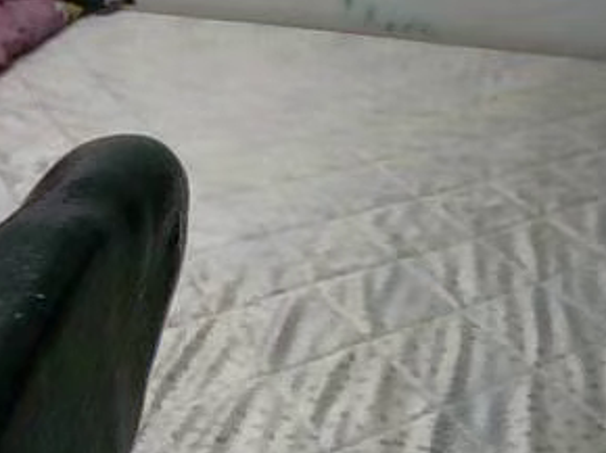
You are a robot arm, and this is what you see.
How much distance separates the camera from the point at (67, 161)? 9.8 cm.
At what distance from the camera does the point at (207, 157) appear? 104.7 cm.
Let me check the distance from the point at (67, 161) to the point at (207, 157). 95.7 cm.
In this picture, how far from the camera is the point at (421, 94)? 122.5 cm.
